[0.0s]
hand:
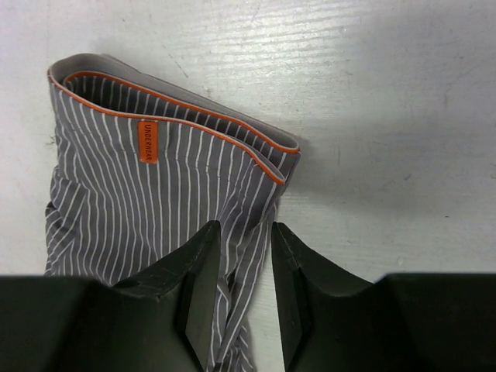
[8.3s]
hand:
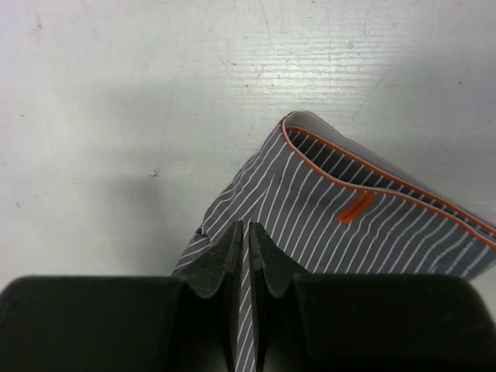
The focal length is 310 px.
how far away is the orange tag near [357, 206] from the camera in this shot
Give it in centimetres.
18.2 centimeters
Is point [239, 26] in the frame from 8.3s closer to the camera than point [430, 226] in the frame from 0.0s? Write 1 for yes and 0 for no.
0
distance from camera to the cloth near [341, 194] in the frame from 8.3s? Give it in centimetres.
18.0 centimeters
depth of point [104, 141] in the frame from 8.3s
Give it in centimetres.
27.1 centimeters
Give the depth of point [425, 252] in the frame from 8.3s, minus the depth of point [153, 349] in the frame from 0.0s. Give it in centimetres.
12.5 centimeters
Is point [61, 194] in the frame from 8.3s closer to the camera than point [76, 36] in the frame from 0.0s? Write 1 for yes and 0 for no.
0
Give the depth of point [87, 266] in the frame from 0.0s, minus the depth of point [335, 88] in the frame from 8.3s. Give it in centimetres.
5.1 centimeters
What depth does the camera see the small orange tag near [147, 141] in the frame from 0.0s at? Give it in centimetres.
16.5 centimeters
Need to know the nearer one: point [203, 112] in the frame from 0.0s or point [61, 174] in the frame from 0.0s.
point [203, 112] in the frame from 0.0s
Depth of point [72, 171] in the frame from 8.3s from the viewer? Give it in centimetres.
29.9 centimeters
